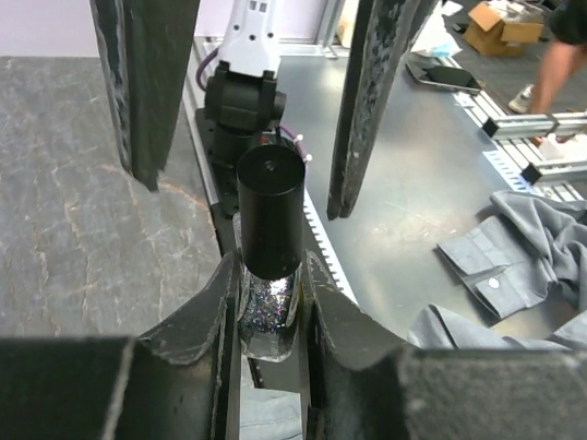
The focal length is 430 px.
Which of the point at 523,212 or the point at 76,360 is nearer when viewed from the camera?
the point at 76,360

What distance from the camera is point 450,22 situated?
3098 mm

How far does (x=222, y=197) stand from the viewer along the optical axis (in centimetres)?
51.9

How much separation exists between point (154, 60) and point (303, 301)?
64mm

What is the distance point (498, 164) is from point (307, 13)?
429 mm

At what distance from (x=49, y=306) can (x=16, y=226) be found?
0.347 feet

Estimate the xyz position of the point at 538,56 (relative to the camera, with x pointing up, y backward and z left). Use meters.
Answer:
(1.156, -3.021, -1.727)

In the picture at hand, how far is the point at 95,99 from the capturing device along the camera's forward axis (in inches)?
23.06

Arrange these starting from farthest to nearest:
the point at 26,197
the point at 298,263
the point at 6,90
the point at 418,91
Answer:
1. the point at 418,91
2. the point at 6,90
3. the point at 26,197
4. the point at 298,263

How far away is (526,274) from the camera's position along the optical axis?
1.799 feet

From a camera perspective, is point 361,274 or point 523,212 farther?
point 523,212

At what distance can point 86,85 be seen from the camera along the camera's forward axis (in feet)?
1.97

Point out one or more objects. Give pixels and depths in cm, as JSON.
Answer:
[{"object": "glittery polish bottle", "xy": [272, 310], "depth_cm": 11.0}]

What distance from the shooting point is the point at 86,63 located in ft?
2.08

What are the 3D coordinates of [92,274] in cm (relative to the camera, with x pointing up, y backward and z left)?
(-5.5, -42.5, 20.4)

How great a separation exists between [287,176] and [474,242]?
20.87 inches

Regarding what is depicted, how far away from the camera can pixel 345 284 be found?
48.7 cm

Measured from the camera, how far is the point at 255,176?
0.09 meters
